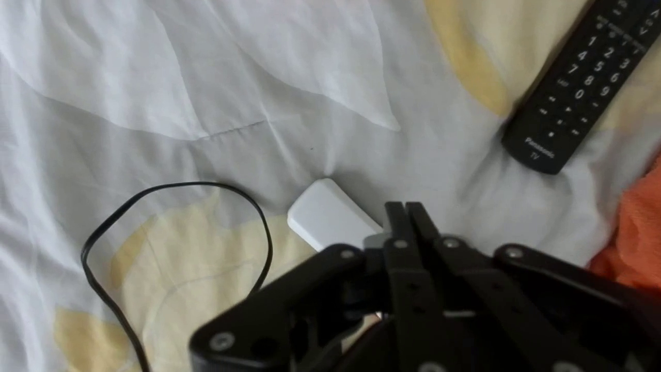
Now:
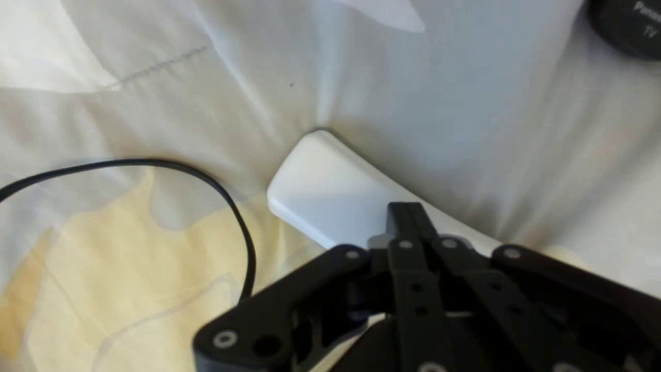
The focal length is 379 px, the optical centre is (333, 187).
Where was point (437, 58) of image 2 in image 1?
[404, 147]
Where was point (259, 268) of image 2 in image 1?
[274, 260]
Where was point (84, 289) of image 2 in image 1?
[166, 254]
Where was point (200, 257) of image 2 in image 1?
[239, 246]
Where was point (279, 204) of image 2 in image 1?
[294, 221]
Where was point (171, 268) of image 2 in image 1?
[220, 250]
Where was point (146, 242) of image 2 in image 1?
[208, 232]
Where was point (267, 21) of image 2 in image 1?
[302, 112]
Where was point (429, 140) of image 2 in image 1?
[392, 196]
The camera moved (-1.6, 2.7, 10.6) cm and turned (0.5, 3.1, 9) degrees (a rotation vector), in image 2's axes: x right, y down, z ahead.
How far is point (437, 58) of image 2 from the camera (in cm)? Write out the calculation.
In image 1: (404, 147)
Lens distortion: small
Without the rotation = (404, 147) rotated by (-0.5, -3.1, -9) degrees = (376, 142)
Shift in y = 142 − 58 = 84 px
Pixels from centre = 142 − 187 = -45 px
Depth = (focal length × move down − pixels from centre × move ahead) / shift = (379 × 2.7 − (-45) × 10.6) / 84 = (1023.3 − (-477)) / 84 = 1500.3 / 84 = 17.9 cm
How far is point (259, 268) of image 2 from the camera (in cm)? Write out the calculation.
In image 1: (274, 260)
Lens distortion: small
Without the rotation = (274, 260) rotated by (-0.5, -3.1, -9) degrees = (265, 274)
Shift in x = 265 − 259 = 6 px, too small to triangulate
Depth ≈ 18.8 cm
